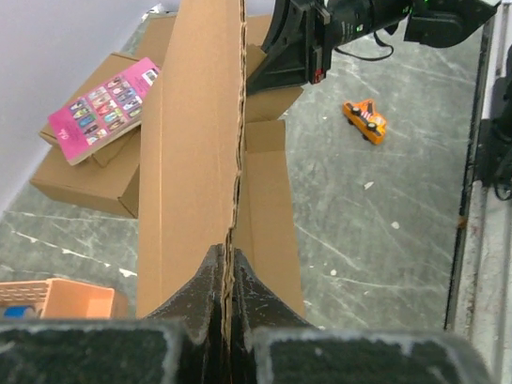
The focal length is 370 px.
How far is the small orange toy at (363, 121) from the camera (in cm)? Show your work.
Actual size ≈ 3.8 cm
Edge pixels: (356, 127), (377, 113)
Apparent size = √((377 - 356)² + (127 - 113)²) = 25 px
Distance = focal length · actual size / apparent size = 370 · 3.8 / 25 = 56.2 cm
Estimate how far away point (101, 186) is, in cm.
55.4
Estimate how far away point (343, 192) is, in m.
0.53
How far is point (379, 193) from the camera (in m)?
0.52
